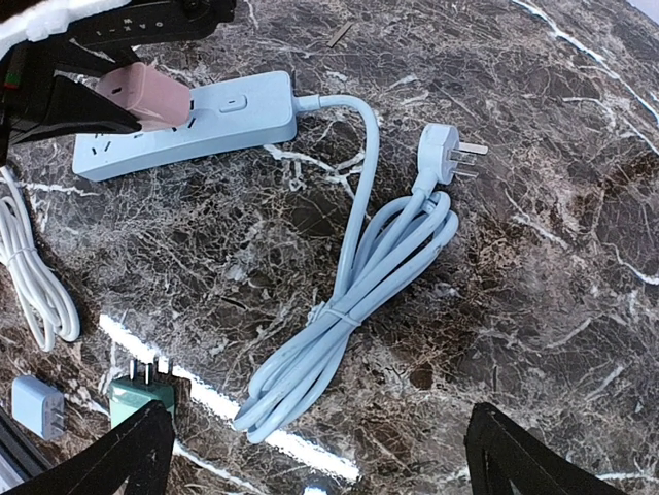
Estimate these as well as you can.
Prompt: Checking: how far is the surface at (323,59) from my camera right now?
Response: Around 9.4 inches.

Prompt: Camera distance of the pink plug adapter at pixel (144,95)?
Response: Around 6.1 inches.

Prompt: Is the surface at (233,456) less than 20 inches out from the lens? True or false?
Response: True.

Prompt: Is it the surface at (575,382) or the surface at (99,450) that's farther from the camera?
Response: The surface at (575,382).

Prompt: Between the surface at (299,396) and the surface at (295,304), which is at greater depth?
Response: The surface at (295,304).

Prompt: Give the depth of the surface at (159,275) relative to the camera.
Response: Around 8.9 inches.

Prompt: Straight-line distance, the surface at (295,304) to the pink plug adapter at pixel (144,95)?
Response: Around 5.9 inches.

Prompt: How far is the surface at (299,396) away from the surface at (323,59)?
Response: Around 9.0 inches.

